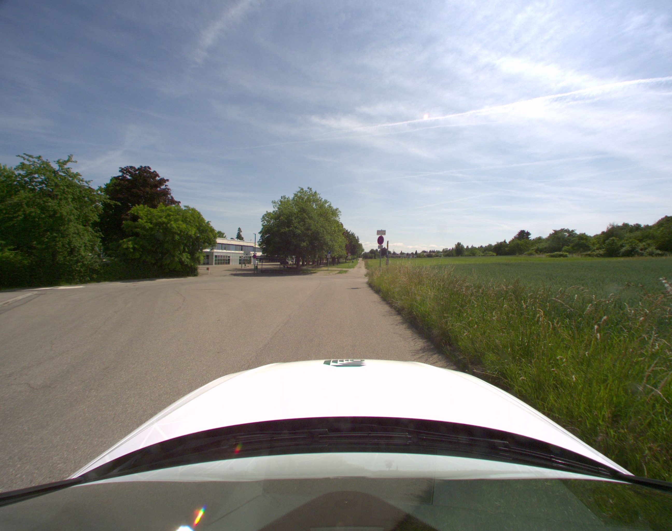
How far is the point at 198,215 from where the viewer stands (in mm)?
34474

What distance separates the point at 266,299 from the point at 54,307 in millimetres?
8602

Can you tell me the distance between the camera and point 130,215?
30238mm

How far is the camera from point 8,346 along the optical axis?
518 centimetres

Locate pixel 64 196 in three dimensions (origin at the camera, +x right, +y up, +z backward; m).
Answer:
(-25.25, 6.05, -22.95)

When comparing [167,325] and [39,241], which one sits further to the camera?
[39,241]

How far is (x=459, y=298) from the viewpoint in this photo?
4882 mm

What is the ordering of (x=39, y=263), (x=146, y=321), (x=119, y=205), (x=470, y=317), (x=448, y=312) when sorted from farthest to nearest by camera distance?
(x=119, y=205), (x=39, y=263), (x=146, y=321), (x=448, y=312), (x=470, y=317)

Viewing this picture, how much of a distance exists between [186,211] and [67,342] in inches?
1201

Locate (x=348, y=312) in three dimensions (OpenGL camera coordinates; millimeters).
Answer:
(231, -1494, -7867)

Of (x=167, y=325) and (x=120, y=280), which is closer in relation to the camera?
(x=167, y=325)

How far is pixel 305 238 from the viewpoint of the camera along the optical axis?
35850 millimetres

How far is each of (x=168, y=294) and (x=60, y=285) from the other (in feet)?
63.4

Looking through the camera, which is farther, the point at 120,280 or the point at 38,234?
the point at 120,280

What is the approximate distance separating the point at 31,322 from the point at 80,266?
76.5ft

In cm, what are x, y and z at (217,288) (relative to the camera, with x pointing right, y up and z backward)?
(-865, -169, -1762)

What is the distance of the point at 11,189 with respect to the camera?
21657 millimetres

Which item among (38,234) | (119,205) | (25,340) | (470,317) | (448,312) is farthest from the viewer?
(119,205)

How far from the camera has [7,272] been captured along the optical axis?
75.0 ft

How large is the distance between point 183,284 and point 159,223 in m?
11.0

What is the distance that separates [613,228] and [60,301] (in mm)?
99890

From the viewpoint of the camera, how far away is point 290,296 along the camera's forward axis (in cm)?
1196

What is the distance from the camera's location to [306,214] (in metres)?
40.4
